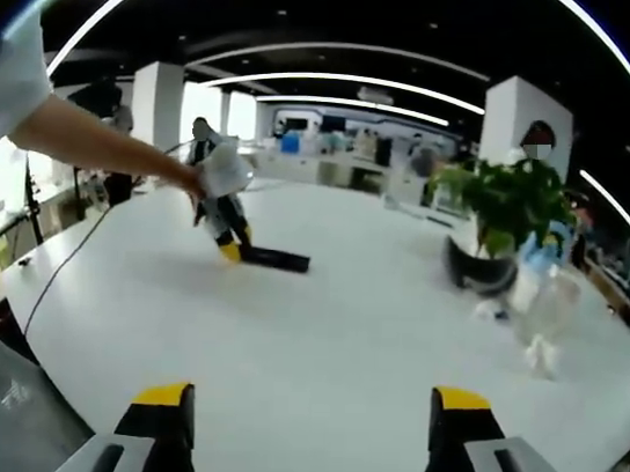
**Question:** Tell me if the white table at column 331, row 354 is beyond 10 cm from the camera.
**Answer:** yes

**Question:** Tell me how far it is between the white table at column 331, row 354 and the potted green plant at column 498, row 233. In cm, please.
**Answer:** About 41.9 cm apart.

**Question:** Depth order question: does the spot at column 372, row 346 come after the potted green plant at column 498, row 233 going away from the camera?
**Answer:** no

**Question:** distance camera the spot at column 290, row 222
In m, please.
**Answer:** Roughly 0.637 m.

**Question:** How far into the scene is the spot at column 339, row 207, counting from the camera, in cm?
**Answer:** About 83.3 cm.

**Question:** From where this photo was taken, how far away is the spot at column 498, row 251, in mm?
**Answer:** I'd estimate 412 mm.

